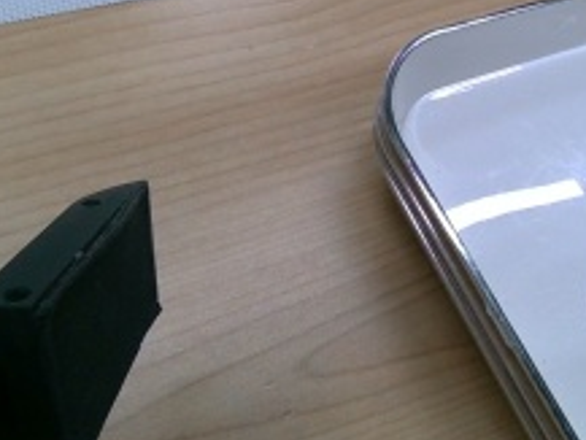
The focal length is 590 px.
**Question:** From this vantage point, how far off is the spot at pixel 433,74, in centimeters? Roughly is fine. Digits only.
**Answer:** 17

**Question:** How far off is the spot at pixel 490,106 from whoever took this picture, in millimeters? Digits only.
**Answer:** 174

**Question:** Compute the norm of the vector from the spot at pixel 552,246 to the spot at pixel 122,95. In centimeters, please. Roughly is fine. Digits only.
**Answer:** 13

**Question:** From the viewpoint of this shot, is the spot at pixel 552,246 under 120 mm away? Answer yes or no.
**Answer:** No

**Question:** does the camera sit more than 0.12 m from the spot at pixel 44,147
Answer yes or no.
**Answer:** Yes

